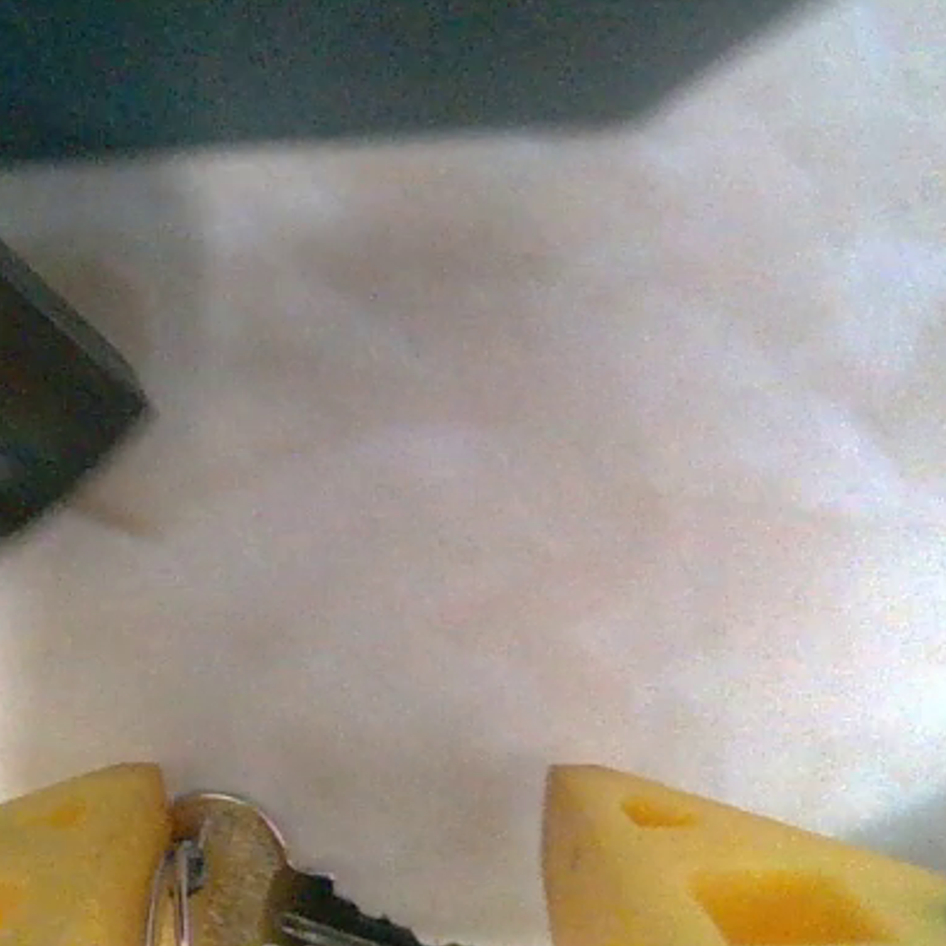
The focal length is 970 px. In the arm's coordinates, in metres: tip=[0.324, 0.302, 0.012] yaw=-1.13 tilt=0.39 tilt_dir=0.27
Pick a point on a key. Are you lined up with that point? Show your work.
Key: pixel (256, 903)
Going straight down, the gripper lands at: (353, 792)
Error right in the picture ≈ -0.010 m
Error up in the picture ≈ -0.012 m
Picture right, in the arm's axes = (cos(yaw), sin(yaw)) = (cos(-1.13), sin(-1.13)) = (0.427, -0.904)
Picture up, in the arm's axes = (-sin(yaw), cos(yaw)) = (0.904, 0.427)
Move = error right × picture right + error up × picture up = -0.010 × (0.427, -0.904) + (-0.012) × (0.904, 0.427) = (-0.015, 0.004) m
Target = tip + move = (0.324, 0.302) + (-0.015, 0.004) = (0.309, 0.306) m
Length of the move = √((-0.015)² + 0.004²) = 0.016 m
Lined up (within 0.02 m)? 0.016 < 0.02, so yes
